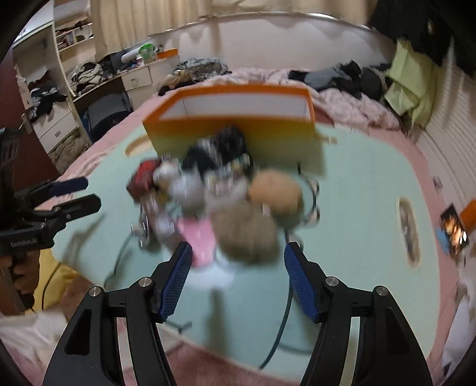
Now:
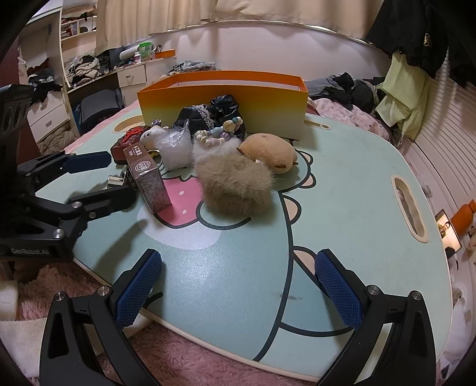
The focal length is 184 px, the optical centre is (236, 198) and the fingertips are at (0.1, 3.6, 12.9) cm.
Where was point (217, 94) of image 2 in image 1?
[222, 125]
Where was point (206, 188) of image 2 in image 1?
[220, 239]
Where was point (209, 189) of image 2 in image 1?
[222, 240]
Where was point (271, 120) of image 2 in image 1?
[278, 147]
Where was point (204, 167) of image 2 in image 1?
[215, 219]
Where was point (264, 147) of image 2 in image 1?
[270, 195]
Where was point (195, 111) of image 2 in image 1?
[203, 153]
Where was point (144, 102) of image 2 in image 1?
[151, 131]
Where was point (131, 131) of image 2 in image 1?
[143, 166]
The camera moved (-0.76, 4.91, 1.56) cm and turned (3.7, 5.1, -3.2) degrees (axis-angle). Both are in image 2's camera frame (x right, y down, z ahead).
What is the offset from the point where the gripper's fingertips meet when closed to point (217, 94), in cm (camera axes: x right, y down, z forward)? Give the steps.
In image 1: (222, 125)
Lens distortion: too large to triangulate
Estimated depth ~ 18.9 cm
Right of the camera ~ -2.2 cm
Down from the camera ~ -12.2 cm
From the fingertips = (right, down, depth) - fingertips = (-2.2, -12.2, 18.9) - (0.1, 3.6, 12.9) = (-2.3, -15.8, 6.0) cm
Between the fingers? no
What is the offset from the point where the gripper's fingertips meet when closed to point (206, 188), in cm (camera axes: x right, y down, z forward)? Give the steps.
In image 1: (220, 239)
Lens distortion: small
With the camera's turn undone = (220, 239) rotated by (-3.7, -5.1, 3.2) degrees = (200, 251)
Shift in y = 251 - 188 = 63 px
Pixels from centre = 251 - 198 = 53 px
Depth = (focal length * move down - pixels from centre * move ahead) / shift = (184 * 4.91 - 53 * 1.56) / 63 = (903.44 - 82.68) / 63 = 820.76 / 63 = 13.0 cm
Right of the camera = (x - centre x) * depth / focal length = (206 - 236) * 13.0 / 184 = -2.1 cm
Down from the camera = (y - centre y) * depth / focal length = (188 - 198) * 13.0 / 184 = -0.7 cm
From the fingertips = (right, down, depth) - fingertips = (-2.1, -0.7, 13.0) - (0.1, 3.6, 12.9) = (-2.2, -4.3, 0.1) cm
Between the fingers? no
